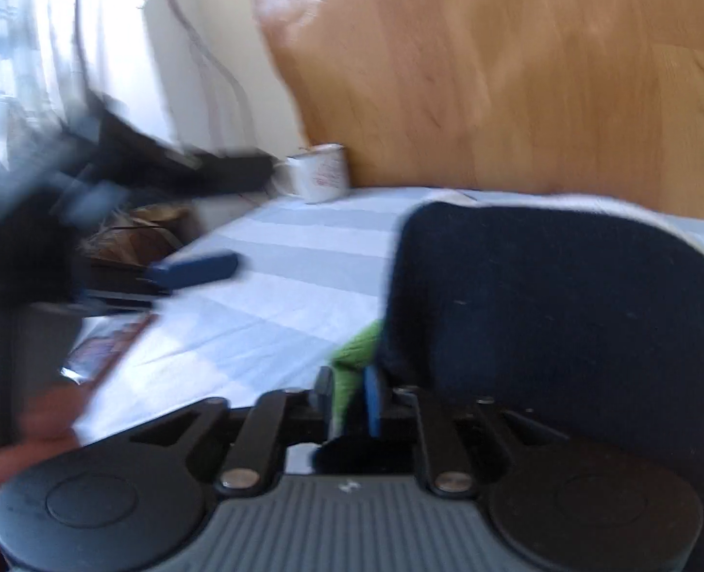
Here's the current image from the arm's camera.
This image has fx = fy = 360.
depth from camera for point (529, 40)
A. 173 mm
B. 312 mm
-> B.
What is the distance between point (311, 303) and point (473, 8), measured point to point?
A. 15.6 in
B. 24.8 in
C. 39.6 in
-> A.
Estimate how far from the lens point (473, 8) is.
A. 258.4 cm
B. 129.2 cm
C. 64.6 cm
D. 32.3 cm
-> D.
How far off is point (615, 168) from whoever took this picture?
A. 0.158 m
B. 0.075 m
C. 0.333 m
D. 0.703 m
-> C.
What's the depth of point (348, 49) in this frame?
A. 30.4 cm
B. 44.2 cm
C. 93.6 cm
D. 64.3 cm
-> B.
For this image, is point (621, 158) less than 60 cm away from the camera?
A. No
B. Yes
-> B.
